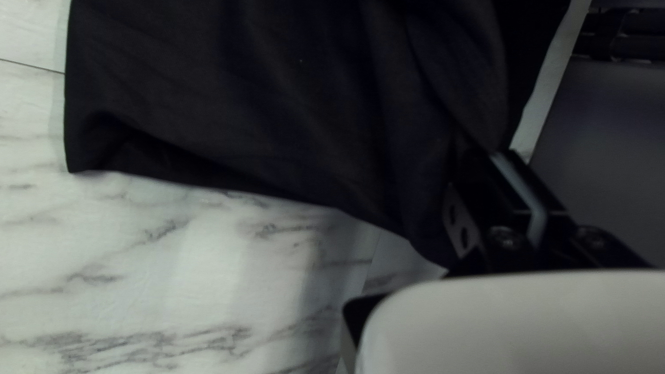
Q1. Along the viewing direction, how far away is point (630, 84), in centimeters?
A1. 43.4 centimeters

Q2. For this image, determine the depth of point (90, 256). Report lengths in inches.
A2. 11.6 inches

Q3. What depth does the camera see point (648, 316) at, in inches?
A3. 3.0 inches

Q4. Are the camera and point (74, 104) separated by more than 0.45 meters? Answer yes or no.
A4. no

